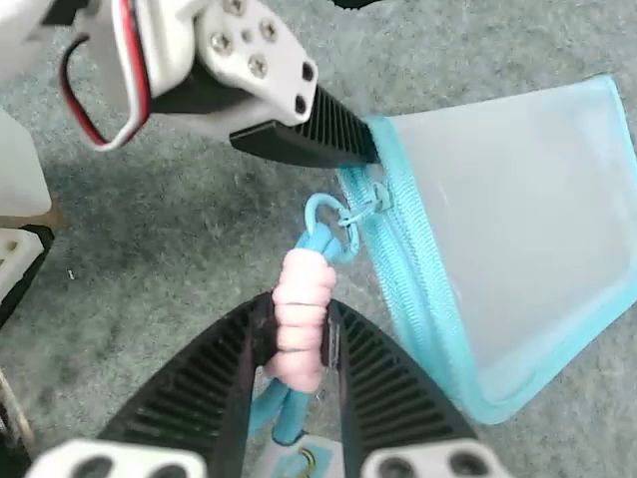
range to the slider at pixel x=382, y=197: 17.6 cm
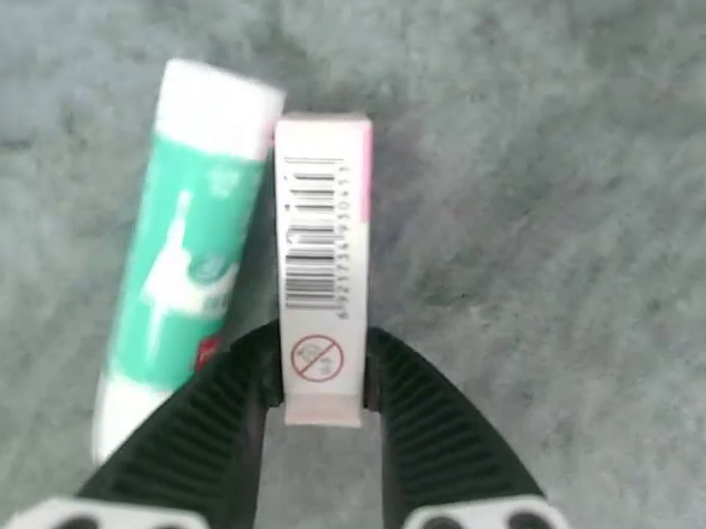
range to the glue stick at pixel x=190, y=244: 9.9 cm
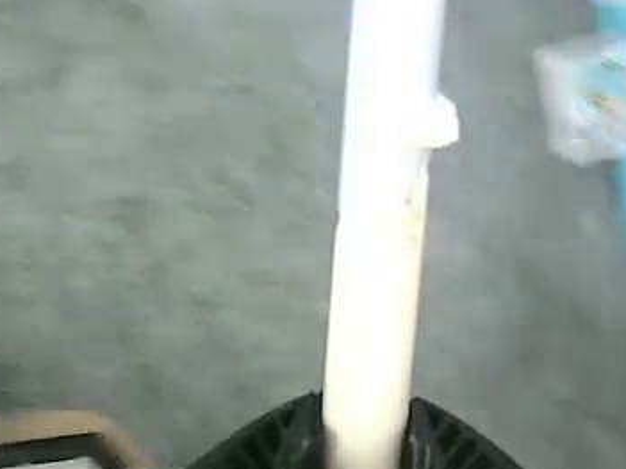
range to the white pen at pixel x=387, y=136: 11.3 cm
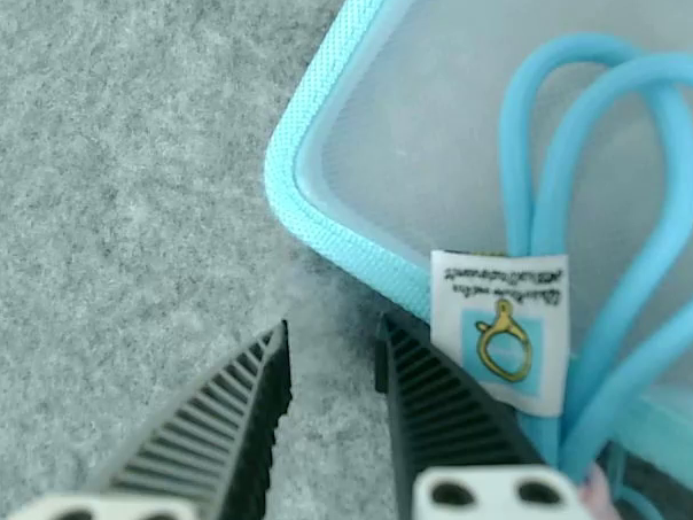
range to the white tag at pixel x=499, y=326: 10.2 cm
